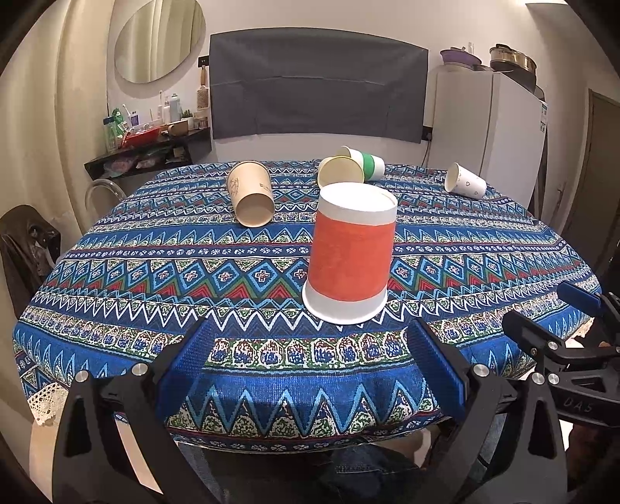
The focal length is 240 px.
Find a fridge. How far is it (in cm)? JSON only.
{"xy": [489, 125], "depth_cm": 69.2}
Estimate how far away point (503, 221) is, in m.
0.368
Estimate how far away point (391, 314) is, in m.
0.189
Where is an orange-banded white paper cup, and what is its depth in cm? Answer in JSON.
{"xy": [345, 287], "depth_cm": 16.3}
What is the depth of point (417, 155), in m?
1.224
